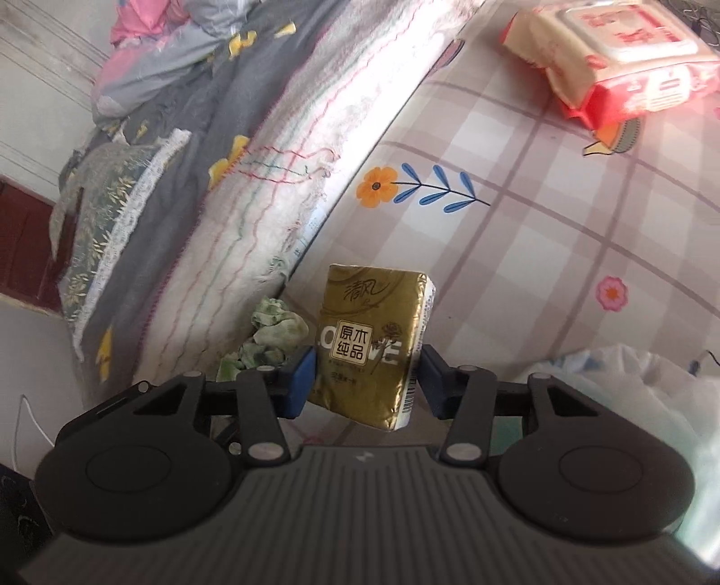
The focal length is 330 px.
**Question:** I'm trying to tell which is farther from the camera, the surface at (425, 116) or the surface at (179, 177).
(1) the surface at (179, 177)
(2) the surface at (425, 116)
**Answer:** 1

**Question:** I'm trying to tell which is farther from the camera, the surface at (411, 192) or the surface at (213, 157).
(1) the surface at (213, 157)
(2) the surface at (411, 192)
**Answer:** 1

**Question:** I'm trying to tell which is farther from the camera, the surface at (104, 339) or the surface at (434, 224).
(1) the surface at (104, 339)
(2) the surface at (434, 224)
**Answer:** 1

